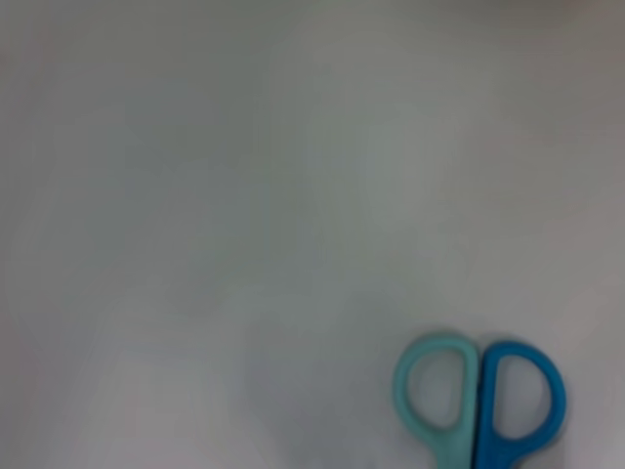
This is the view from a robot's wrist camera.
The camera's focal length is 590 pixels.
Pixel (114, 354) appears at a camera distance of 0.21 m.
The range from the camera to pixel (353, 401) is 0.19 m.
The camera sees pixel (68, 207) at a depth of 0.21 m.
